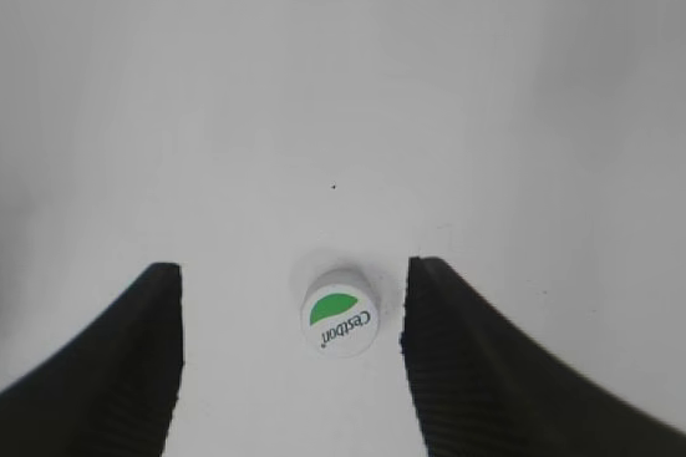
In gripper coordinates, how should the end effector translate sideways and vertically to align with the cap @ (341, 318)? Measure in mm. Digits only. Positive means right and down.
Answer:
(+20, +75)
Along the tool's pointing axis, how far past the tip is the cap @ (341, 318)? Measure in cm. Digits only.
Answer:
9.3
